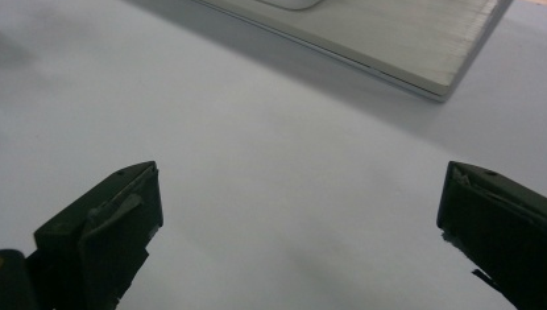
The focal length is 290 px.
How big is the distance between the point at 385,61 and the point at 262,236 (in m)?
0.167

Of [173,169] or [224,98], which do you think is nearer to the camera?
[173,169]

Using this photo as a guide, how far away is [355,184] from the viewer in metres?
0.185

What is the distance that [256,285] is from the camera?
154 mm

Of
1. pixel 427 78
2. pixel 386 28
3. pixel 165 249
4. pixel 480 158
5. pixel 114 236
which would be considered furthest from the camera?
pixel 386 28

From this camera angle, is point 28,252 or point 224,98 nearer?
point 28,252

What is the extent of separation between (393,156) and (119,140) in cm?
19.8

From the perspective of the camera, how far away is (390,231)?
0.167 meters

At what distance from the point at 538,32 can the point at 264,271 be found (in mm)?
325

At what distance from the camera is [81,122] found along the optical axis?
8.84 inches

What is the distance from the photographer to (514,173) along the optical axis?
0.607 ft

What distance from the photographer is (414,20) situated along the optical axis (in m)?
0.260

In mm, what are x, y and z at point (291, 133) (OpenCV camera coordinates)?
(13, -15, 210)

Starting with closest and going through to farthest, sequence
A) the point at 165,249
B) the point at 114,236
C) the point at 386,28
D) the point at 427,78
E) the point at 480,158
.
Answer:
1. the point at 114,236
2. the point at 165,249
3. the point at 480,158
4. the point at 427,78
5. the point at 386,28

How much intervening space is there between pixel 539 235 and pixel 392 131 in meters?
0.153

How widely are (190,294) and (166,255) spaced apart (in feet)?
0.088

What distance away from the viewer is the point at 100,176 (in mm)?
195

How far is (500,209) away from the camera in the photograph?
6.9 cm

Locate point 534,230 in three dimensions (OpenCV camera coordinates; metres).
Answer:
(0.057, 0.016, 0.062)

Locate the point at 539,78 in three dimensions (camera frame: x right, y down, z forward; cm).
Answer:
(21.6, -6.2, 23.1)

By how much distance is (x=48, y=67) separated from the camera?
263 millimetres

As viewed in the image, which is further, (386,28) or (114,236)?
(386,28)

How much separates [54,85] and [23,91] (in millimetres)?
25
